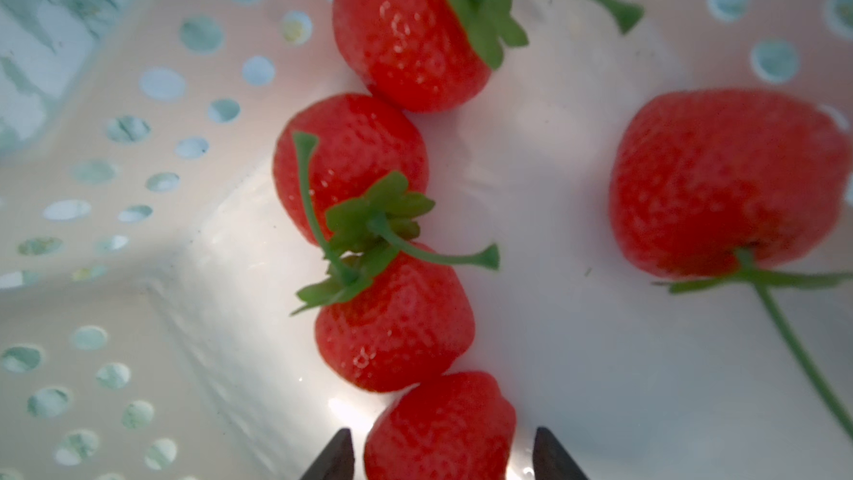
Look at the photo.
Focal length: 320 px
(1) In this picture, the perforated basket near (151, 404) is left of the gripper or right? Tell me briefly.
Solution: Measured against the claw, the perforated basket near (151, 404) lies left.
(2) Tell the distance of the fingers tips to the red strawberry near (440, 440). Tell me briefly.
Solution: The gap from the gripper tips to the red strawberry near (440, 440) is around 0.7 inches.
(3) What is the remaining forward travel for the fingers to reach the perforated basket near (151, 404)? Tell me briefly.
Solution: The approach depth from the fingertips to the perforated basket near (151, 404) is about 0.9 inches.
